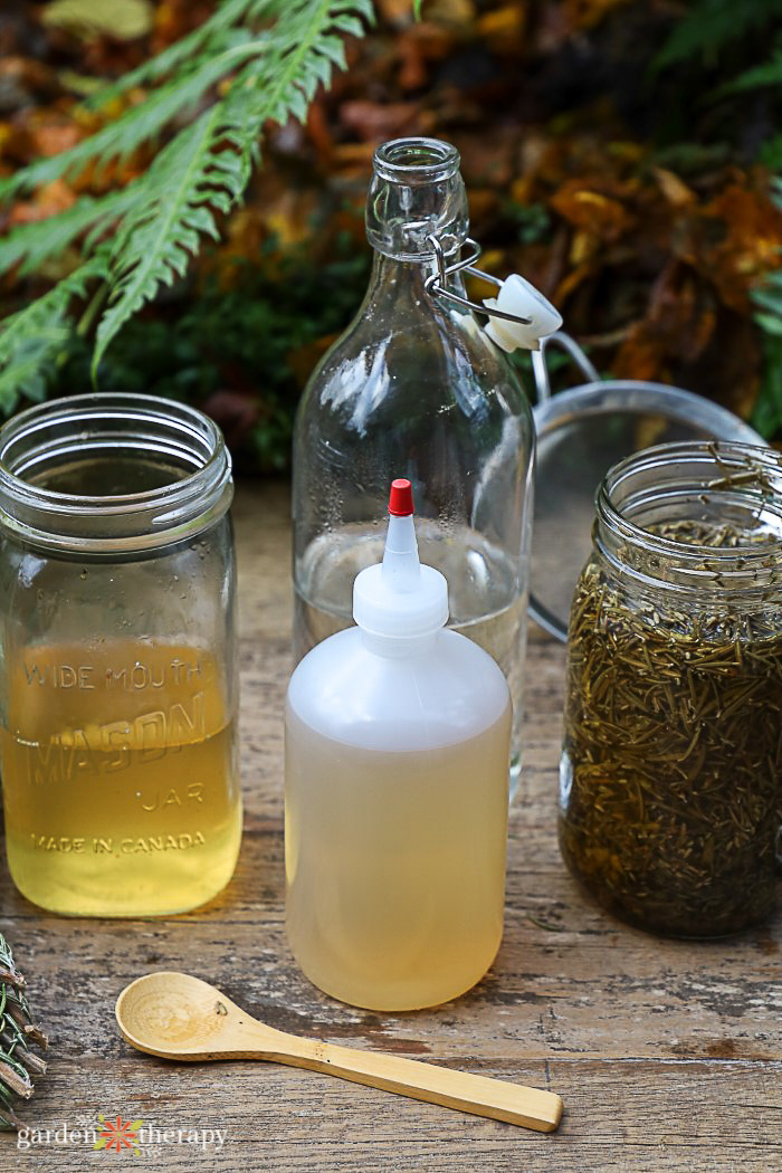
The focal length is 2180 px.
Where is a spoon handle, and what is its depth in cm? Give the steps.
Pixel: (427, 1081)
Edges: (265, 1051), (561, 1115)
Span in the image = sqrt((561 - 265)**2 + (1115 - 1051)**2) = 303 px
Actual span ~ 11.5 cm
Distance = focal length * actual span / span in the image = 2180 * 11.5 / 303 = 82.7 cm
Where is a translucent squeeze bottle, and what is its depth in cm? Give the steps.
Pixel: (398, 794)
Edges: (393, 1005), (402, 479)
Span in the image = sqrt((402 - 393)**2 + (1005 - 479)**2) = 526 px
Actual span ~ 20.2 cm
Distance = focal length * actual span / span in the image = 2180 * 20.2 / 526 = 83.7 cm
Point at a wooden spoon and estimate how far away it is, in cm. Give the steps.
Pixel: (242, 1036)
Edges: (120, 1004), (560, 1117)
Span in the image = sqrt((560 - 120)**2 + (1117 - 1004)**2) = 454 px
Actual span ~ 17.5 cm
Distance = focal length * actual span / span in the image = 2180 * 17.5 / 454 = 84.0 cm
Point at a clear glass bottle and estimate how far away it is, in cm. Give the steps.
Pixel: (416, 429)
Edges: (406, 139), (514, 781)
Span in the image = sqrt((514 - 406)**2 + (781 - 139)**2) = 651 px
Actual span ~ 27.8 cm
Distance = focal length * actual span / span in the image = 2180 * 27.8 / 651 = 93.1 cm
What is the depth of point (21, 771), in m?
0.893
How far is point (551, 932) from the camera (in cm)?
91.2
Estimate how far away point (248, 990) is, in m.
0.877
